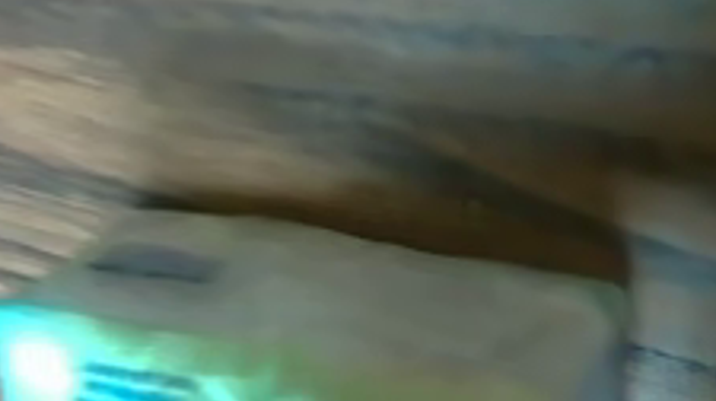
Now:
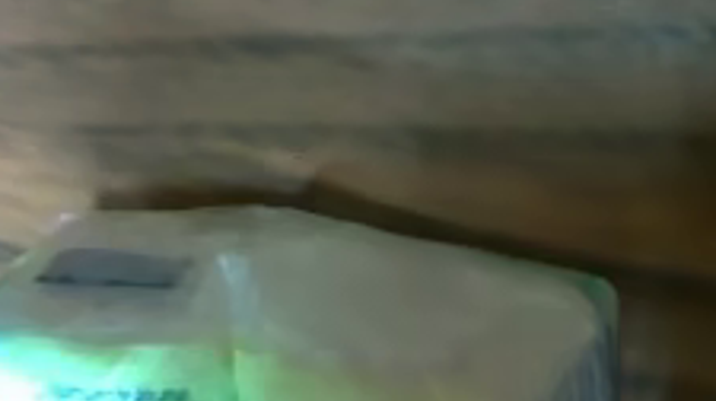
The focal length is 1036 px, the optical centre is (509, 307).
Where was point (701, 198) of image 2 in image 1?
out of view
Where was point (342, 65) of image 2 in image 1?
[528, 62]
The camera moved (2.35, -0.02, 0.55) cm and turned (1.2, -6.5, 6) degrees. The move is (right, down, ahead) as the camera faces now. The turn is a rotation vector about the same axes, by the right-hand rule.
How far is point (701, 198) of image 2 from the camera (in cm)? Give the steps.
Same point in image 1: out of view, so can't triangulate
Depth by eye ≈ 8.1 cm
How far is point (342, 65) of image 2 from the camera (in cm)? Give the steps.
Same point in image 1: (528, 62)
Lens distortion: small
With the camera's turn undone = (528, 62) rotated by (-1.2, 6.5, -6) degrees = (621, 76)
Parallax in x = 621 - 342 = 279 px
Pixels from centre = 621 - 509 = 112 px
Depth = (focal length × move right - pixels from centre × move ahead) / parallax = (1036 × 2.35 - 112 × 0.55) / 279 = (2434.6 - 61.6) / 279 = 2373 / 279 = 8.5 cm
